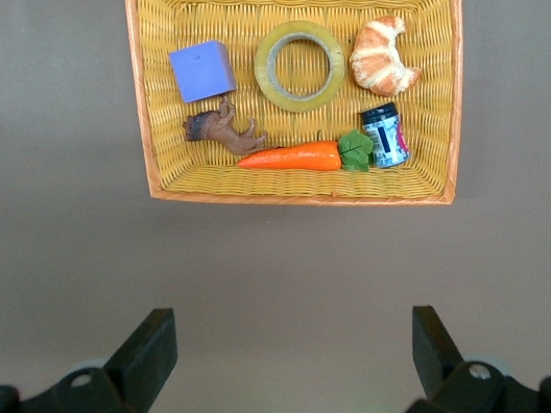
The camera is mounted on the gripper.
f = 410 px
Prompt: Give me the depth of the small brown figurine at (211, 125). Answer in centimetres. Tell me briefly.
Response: The depth of the small brown figurine at (211, 125) is 52.4cm.

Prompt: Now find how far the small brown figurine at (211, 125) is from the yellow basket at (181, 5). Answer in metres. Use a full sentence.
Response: In the real scene, the yellow basket at (181, 5) and the small brown figurine at (211, 125) are separated by 0.157m, point to point.

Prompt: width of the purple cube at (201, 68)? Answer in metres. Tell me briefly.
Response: The purple cube at (201, 68) is roughly 0.064m across.

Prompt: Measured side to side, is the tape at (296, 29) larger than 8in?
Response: no

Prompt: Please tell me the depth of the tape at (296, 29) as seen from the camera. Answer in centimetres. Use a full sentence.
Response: The z-distance from the camera to the tape at (296, 29) is 49.7cm.

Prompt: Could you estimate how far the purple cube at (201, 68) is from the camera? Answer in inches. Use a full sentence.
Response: The purple cube at (201, 68) has a depth from the camera of 18.9in.

